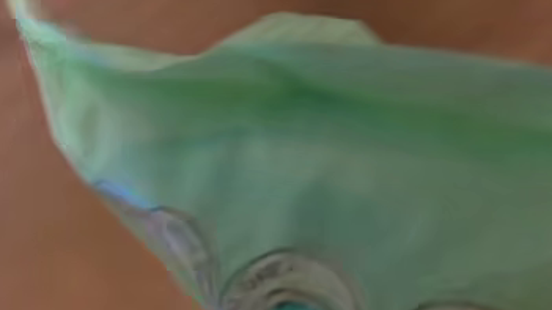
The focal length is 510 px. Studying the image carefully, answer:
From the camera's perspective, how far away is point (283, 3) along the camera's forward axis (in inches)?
9.29

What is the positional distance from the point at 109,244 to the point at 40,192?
5.0 centimetres

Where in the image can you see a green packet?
(445, 233)

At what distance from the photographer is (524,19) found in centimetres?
20.4

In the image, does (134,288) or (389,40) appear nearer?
(389,40)

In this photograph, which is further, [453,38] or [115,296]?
[115,296]

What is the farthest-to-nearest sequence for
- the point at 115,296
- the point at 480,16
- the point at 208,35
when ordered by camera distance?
the point at 115,296, the point at 208,35, the point at 480,16

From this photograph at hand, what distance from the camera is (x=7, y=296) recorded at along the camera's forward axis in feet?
0.97

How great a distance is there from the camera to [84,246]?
0.28 m

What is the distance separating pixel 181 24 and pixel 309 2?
0.06 meters

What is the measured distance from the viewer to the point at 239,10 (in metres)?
0.24

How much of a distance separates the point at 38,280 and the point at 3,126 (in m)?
0.09

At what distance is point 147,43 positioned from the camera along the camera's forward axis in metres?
0.26

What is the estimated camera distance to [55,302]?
0.933 feet

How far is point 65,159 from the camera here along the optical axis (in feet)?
0.91

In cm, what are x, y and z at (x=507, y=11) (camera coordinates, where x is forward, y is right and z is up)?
(20.6, 9.4, 5.8)

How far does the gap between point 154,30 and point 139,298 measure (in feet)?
0.45

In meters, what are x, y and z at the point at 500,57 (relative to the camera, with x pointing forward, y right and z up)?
(0.207, 0.092, 0.040)
